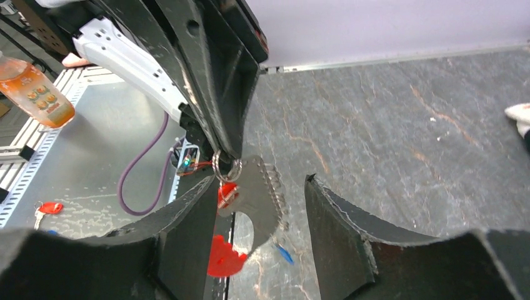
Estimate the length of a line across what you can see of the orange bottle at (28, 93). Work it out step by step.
True size: about 9.0 cm
Edge pixels: (18, 106), (44, 75)
Size in the image = sqrt((44 - 18)^2 + (106 - 75)^2) = 40 px
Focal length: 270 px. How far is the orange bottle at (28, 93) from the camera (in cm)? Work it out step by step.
Distance = focal length * true size / size in the image = 270 * 9.0 / 40 = 60.8 cm
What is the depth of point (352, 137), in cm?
53.0
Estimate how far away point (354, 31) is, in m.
0.66
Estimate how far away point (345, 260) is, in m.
0.08
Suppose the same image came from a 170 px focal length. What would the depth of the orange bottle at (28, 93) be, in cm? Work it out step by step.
Distance = focal length * true size / size in the image = 170 * 9.0 / 40 = 38.2 cm
